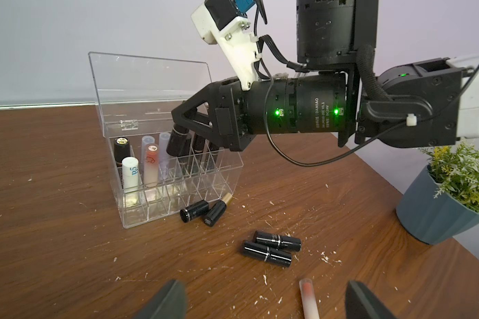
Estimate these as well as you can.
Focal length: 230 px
<question>How far would my fingertips travel in a straight line to get to the pink lipstick near (308, 308)? Measure in inches. Number only.</question>
<answer>10.2</answer>
